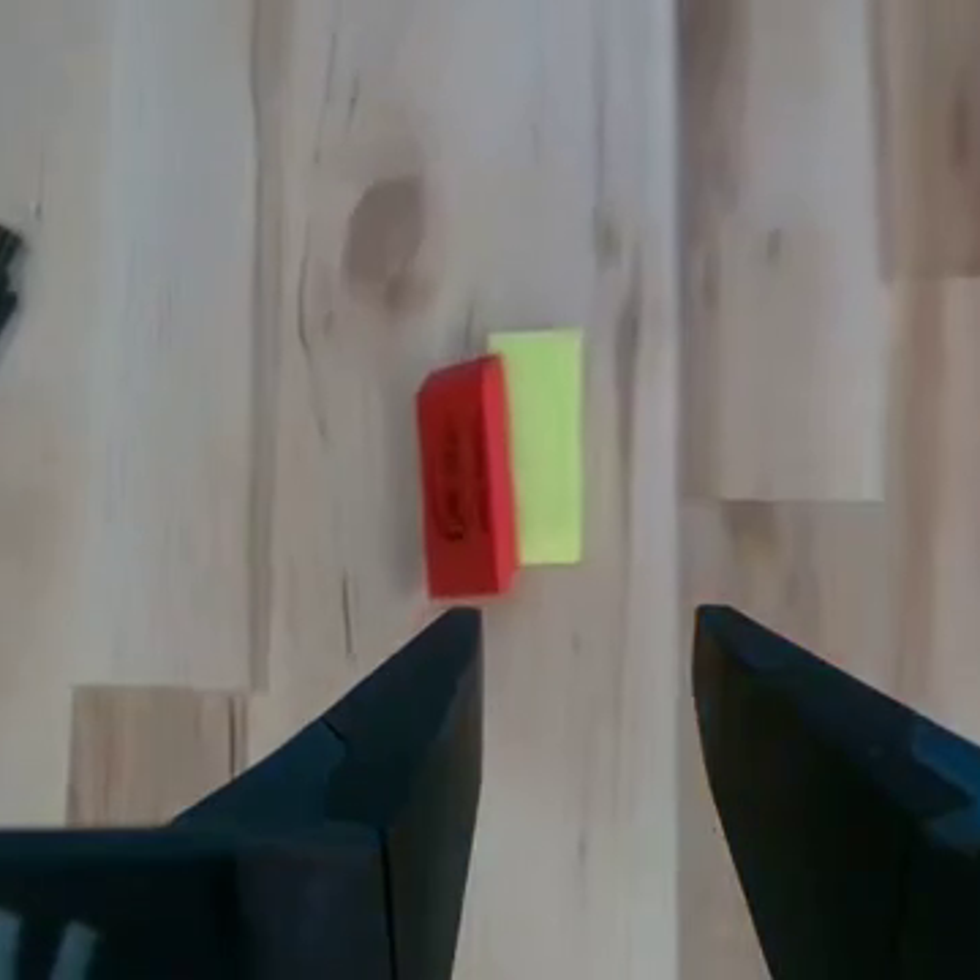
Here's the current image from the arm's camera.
Q: which way do i move the gripper sideways to get away from the red block eraser at (464,412)?
(A) right
(B) left
A: A
Q: Would a 0.05 meters forward shift leave the gripper's fingertips short of the red block eraser at (464,412)?
(A) Yes
(B) No
A: A
Q: With the gripper heading straight on, would it miss the yellow eraser at (543,352) by more than 0.03 meters?
(A) Yes
(B) No
A: B
